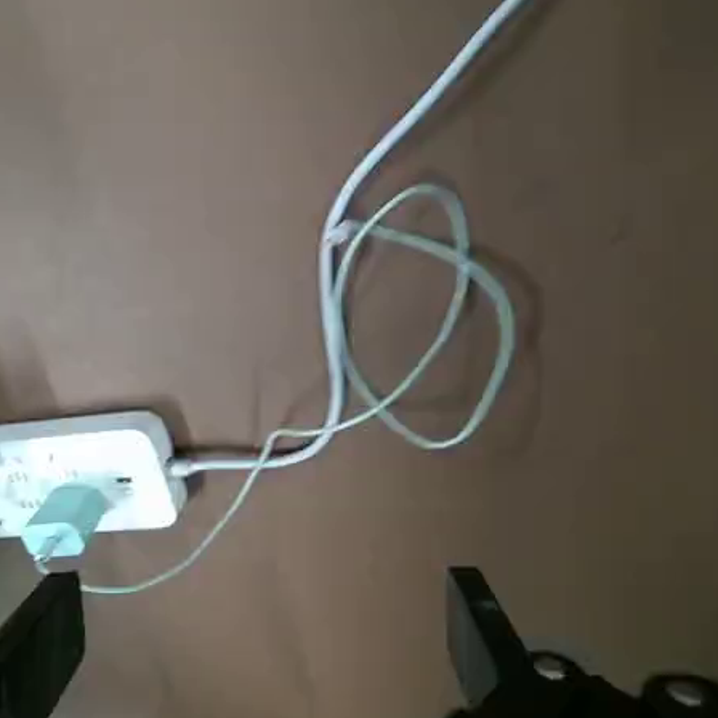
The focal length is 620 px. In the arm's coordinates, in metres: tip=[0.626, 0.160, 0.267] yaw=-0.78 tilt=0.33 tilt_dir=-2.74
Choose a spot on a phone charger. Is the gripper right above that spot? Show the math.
Phone charger: at (66, 518)
Going straight down, the gripper lands at: (345, 276)
Offset right in the picture ~ -0.184 m
Offset up in the picture ~ -0.161 m
Picture right, in the arm's axes = (cos(yaw), sin(yaw)) = (cos(-0.78), sin(-0.78)) = (0.711, -0.703)
Picture up, in the arm's axes = (-sin(yaw), cos(yaw)) = (0.703, 0.711)
Move = offset right * picture right + offset up * picture up = -0.184 * (0.711, -0.703) + (-0.161) * (0.703, 0.711) = (-0.244, 0.015) m
Target = tip + move = (0.626, 0.160) + (-0.244, 0.015) = (0.382, 0.175) m
Length of the move = sqrt((-0.244)**2 + 0.015**2) = 0.244 m
Lined up (within 0.02 m)? 0.244 >= 0.02, so no
